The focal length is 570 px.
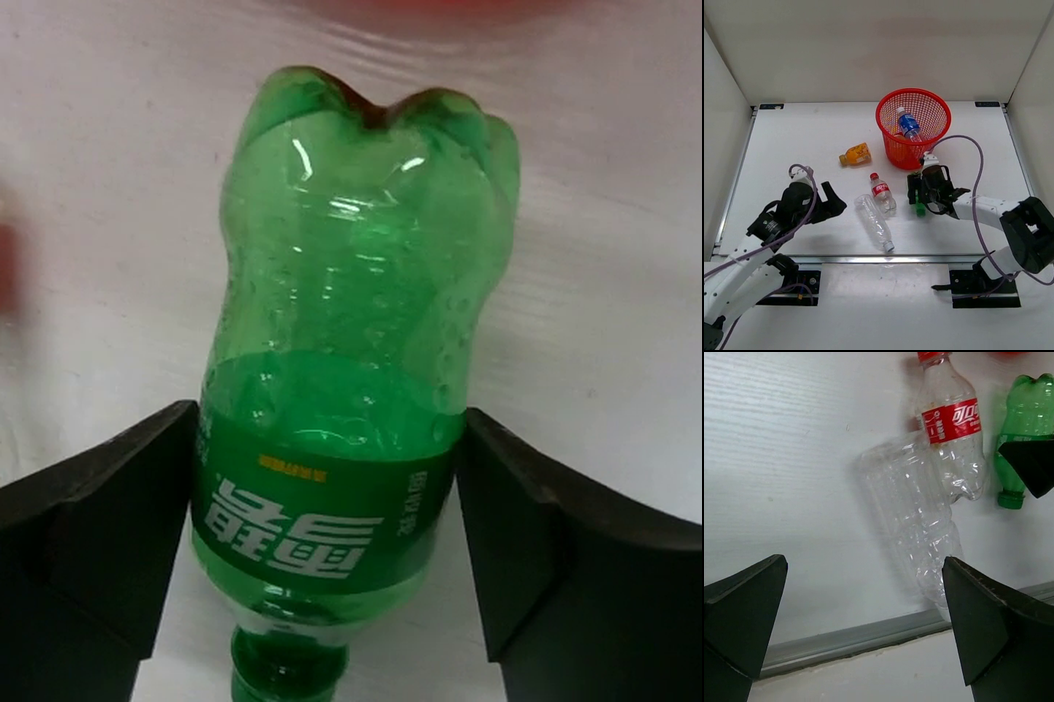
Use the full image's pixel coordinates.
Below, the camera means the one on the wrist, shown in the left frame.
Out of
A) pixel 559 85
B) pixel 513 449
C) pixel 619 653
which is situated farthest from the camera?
pixel 559 85

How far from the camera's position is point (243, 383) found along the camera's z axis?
0.365 ft

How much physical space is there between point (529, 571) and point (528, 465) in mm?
19

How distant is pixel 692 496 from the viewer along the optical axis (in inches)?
6.19

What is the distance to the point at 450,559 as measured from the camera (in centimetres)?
16.7

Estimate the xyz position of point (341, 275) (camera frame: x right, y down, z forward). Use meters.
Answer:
(-0.002, -0.014, 0.106)

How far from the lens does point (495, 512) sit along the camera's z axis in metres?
0.11

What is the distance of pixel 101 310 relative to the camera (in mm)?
176

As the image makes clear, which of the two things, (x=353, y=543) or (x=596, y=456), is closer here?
(x=353, y=543)

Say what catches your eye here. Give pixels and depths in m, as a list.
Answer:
- green plastic bottle (359,336): 0.108 m

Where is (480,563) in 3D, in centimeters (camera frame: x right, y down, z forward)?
(2.8, 4.6, 12.3)

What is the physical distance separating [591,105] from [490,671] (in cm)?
16.4

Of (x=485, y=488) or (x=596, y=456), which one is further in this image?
(x=596, y=456)

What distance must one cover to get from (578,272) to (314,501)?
3.87 inches

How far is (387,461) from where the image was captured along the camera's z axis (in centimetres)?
11.2

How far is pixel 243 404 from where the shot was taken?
0.364 ft

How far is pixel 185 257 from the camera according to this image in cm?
17.1
